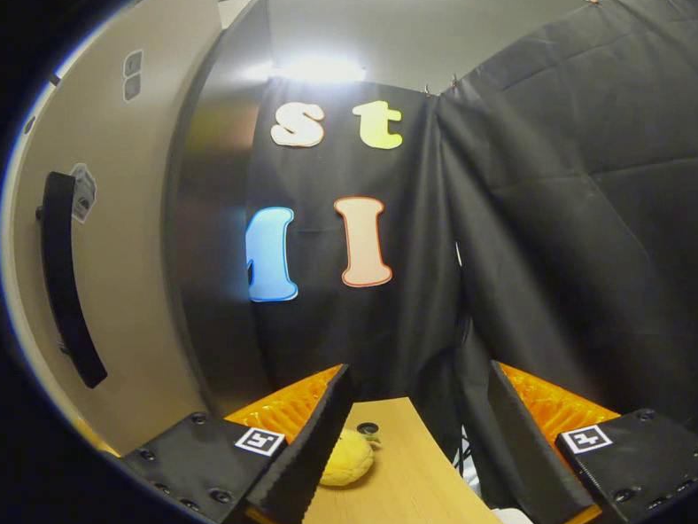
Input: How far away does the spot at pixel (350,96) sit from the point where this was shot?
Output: The distance between the lens and the spot at pixel (350,96) is 99.6 cm.
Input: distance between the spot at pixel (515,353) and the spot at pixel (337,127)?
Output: The spot at pixel (515,353) and the spot at pixel (337,127) are 103.5 cm apart.
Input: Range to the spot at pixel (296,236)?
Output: Seen from the camera, the spot at pixel (296,236) lies at a depth of 84.3 cm.
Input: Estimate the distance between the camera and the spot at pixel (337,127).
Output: The estimated depth of the spot at pixel (337,127) from the camera is 94.9 cm.
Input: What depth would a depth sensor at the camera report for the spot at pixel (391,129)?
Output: The picture puts the spot at pixel (391,129) at a depth of 100.1 cm.
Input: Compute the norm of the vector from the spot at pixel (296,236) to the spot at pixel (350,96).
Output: Going straight from the spot at pixel (296,236) to the spot at pixel (350,96) covers 71.4 cm.
